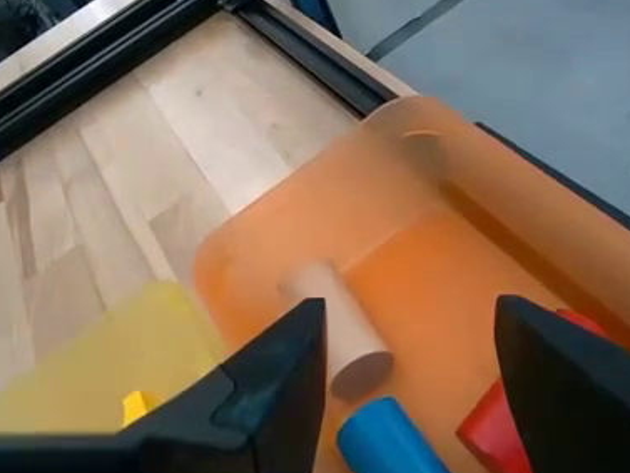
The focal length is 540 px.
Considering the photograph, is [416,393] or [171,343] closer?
[416,393]

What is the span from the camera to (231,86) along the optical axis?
1.382 feet

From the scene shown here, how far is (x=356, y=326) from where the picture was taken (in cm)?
23.0

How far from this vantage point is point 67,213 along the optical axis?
40.5cm

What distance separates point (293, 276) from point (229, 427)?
197 mm

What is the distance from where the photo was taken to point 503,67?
152.2 centimetres

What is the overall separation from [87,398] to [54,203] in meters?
0.215

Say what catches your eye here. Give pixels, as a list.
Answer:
- orange plastic tray (610, 325)

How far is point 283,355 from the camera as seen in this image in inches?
3.15

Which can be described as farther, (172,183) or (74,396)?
(172,183)

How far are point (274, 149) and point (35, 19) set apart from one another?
2580 mm

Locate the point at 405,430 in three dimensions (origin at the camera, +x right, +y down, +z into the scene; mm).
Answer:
(33, 71, 196)

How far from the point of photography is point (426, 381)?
22.8 cm

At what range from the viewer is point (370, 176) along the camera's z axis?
25.6 centimetres

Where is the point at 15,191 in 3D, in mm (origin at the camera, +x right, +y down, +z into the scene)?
(-237, -36, 452)

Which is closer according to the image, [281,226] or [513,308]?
[513,308]

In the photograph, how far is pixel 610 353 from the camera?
0.076 metres

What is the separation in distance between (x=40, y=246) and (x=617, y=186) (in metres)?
1.162
